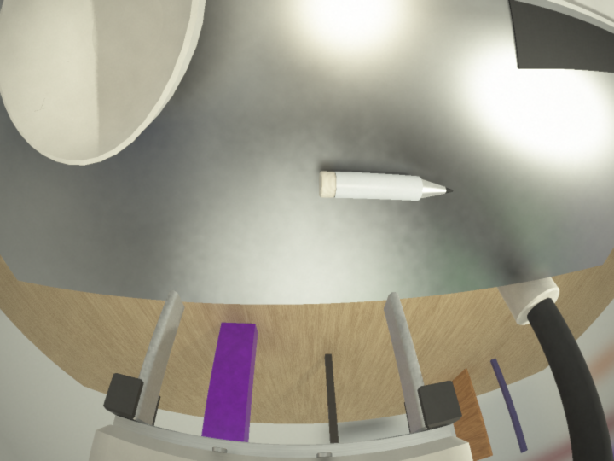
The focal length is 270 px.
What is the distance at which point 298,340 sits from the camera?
65.55 inches

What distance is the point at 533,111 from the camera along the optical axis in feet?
0.500

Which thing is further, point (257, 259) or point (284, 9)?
point (257, 259)

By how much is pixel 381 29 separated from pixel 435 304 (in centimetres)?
165.9

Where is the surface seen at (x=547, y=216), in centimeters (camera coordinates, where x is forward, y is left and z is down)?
(21.7, -27.1, -1.6)

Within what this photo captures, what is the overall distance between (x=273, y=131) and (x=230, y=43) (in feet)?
0.219

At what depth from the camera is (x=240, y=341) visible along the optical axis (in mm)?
1426

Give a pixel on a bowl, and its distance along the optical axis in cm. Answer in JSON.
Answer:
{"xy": [92, 70], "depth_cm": 12.4}

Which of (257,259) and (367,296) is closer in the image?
(257,259)

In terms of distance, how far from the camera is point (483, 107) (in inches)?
6.16

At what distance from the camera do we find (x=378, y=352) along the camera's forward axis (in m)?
1.824

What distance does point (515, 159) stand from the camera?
0.591 feet

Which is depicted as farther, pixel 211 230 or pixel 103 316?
pixel 103 316

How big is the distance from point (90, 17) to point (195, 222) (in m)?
0.191

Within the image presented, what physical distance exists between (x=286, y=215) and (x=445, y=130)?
0.460 feet

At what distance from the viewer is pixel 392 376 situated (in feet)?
7.108

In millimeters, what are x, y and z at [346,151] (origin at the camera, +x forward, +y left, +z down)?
(181, -28, -55)

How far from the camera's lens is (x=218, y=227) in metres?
0.218

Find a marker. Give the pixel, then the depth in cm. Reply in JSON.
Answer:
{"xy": [376, 186], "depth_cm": 17.9}
